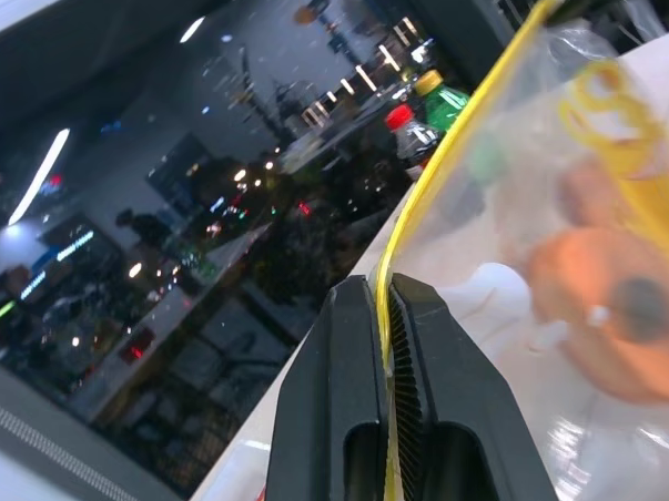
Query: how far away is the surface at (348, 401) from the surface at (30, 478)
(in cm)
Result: 67.5
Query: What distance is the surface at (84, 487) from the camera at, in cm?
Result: 57.2
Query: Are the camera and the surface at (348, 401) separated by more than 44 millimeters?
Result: Yes
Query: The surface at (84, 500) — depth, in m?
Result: 0.567
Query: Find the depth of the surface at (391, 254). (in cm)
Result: 10.0
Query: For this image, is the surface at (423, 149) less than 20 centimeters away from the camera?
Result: No
